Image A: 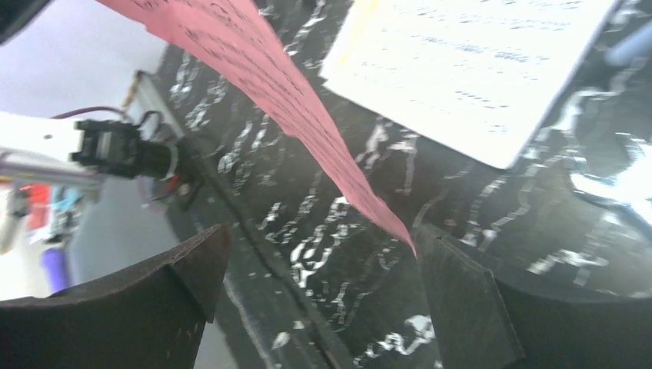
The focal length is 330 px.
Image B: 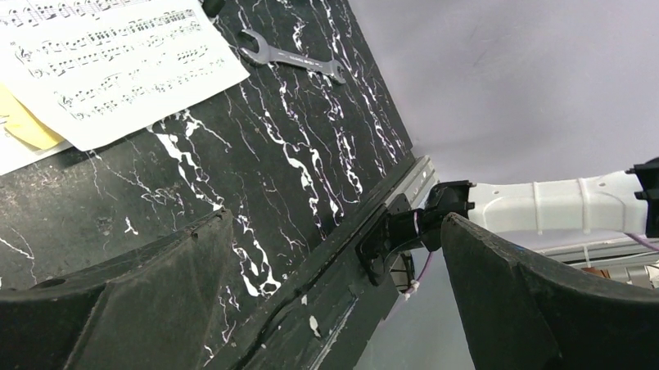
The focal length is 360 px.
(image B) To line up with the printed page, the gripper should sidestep left.
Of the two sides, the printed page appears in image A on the right.
